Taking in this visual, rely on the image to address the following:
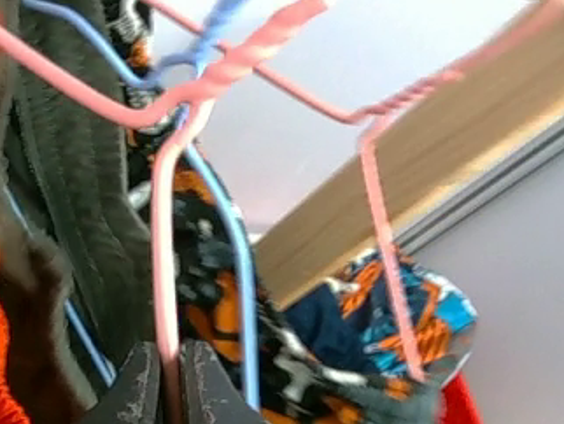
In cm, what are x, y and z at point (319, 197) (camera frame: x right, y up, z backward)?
(2.1, 0.9, -43.1)

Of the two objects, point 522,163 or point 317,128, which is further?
point 522,163

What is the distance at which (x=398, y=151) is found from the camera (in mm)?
387

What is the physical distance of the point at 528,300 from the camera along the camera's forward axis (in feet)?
3.193

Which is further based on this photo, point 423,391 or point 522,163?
point 522,163

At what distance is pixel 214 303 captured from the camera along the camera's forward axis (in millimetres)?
361

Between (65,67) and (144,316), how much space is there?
0.122 metres

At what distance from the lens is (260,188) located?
0.853m

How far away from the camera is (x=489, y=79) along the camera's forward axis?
34.8 cm

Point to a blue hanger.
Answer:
[240,305]

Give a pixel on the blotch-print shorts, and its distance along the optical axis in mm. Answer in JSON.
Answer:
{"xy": [316, 395], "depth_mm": 345}

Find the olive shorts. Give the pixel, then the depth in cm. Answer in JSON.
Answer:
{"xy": [62, 148], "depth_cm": 31.7}

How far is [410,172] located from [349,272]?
1.717 feet

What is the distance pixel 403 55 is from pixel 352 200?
0.350 meters

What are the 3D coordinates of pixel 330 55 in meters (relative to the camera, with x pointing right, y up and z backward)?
(0.042, 0.148, -0.681)

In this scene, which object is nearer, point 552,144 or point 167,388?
point 167,388

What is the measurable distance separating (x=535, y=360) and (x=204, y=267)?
0.720 meters

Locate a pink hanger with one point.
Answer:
(162, 253)

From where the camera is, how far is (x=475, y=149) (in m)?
0.355

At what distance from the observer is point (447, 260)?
3.561ft

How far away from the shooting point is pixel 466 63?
0.358 metres
